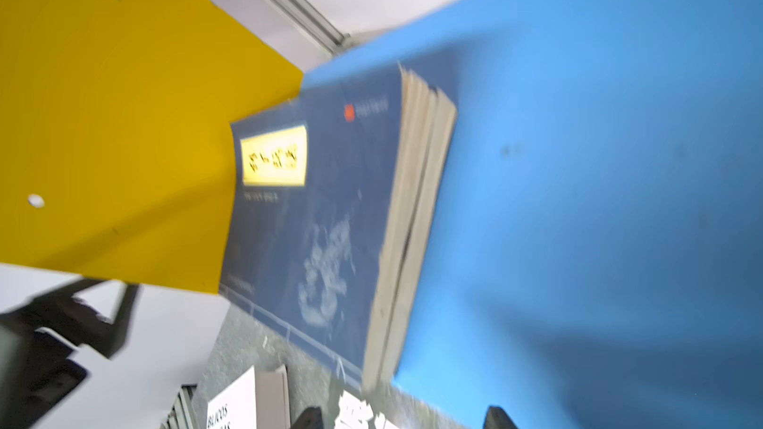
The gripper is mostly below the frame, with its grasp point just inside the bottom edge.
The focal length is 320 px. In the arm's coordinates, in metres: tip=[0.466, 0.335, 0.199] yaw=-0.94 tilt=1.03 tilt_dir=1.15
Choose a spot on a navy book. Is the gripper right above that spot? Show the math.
Navy book: pixel (315, 207)
Where the gripper would land: (463, 414)
Error right in the picture: about -0.063 m
Error up in the picture: about 0.093 m
Picture right, in the arm's axes = (cos(yaw), sin(yaw)) = (cos(-0.94), sin(-0.94)) = (0.590, -0.808)
Picture up, in the arm's axes = (-sin(yaw), cos(yaw)) = (0.808, 0.590)
Move = error right * picture right + error up * picture up = -0.063 * (0.590, -0.808) + 0.093 * (0.808, 0.590) = (0.038, 0.106) m
Goal = tip + move = (0.466, 0.335) + (0.038, 0.106) = (0.504, 0.441) m
Distance to move = sqrt(0.038^2 + 0.106^2) = 0.113 m
Lined up (within 0.02 m)? 0.113 >= 0.02, so no
